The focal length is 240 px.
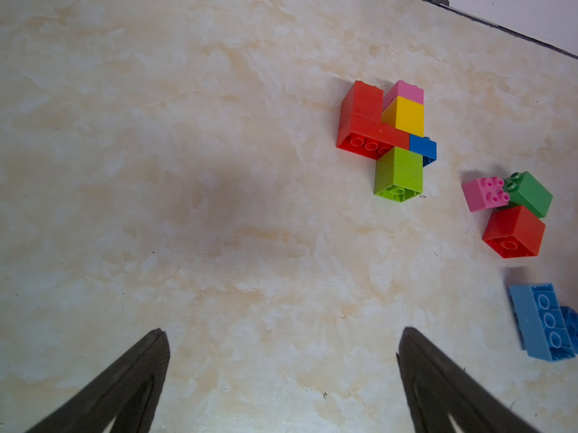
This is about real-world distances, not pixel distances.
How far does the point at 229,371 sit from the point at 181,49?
28.3cm

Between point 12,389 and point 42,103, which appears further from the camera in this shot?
point 42,103

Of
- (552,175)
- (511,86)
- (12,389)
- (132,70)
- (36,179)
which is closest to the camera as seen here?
(12,389)

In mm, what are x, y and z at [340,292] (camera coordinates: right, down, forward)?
(46, 64, 225)

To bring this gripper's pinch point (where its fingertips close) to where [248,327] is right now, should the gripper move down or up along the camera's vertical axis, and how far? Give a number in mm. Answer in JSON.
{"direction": "down", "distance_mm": 37}

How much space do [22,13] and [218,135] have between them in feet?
0.673

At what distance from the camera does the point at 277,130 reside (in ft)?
0.805

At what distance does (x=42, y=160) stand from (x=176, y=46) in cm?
15.5

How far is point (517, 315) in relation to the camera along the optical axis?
0.854 ft

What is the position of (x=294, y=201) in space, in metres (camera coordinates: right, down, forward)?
(0.005, -0.014, 0.233)

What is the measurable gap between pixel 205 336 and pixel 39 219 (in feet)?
0.496

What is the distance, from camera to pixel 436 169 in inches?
11.30

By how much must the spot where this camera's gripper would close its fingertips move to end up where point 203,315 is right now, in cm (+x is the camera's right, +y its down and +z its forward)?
(-6.5, 2.6, 9.5)

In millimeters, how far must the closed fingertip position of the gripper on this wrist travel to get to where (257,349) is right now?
115

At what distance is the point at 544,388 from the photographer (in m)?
0.257

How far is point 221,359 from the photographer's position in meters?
0.189

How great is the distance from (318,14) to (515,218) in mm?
311

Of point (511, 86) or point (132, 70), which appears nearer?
point (132, 70)

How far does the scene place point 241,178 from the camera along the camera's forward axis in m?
0.224

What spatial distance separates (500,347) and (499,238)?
0.103 m

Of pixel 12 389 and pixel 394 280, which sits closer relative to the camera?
pixel 12 389

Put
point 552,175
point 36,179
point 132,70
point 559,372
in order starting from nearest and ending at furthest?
point 36,179 < point 132,70 < point 559,372 < point 552,175

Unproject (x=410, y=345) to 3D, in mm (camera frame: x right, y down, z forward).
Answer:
(44, 44, 92)

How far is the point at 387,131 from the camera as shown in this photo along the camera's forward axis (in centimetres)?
24.1

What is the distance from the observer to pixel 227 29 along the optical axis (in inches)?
10.11

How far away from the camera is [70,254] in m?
0.178

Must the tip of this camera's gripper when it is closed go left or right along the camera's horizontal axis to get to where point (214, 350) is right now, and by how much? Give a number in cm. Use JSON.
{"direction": "left", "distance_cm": 5.4}
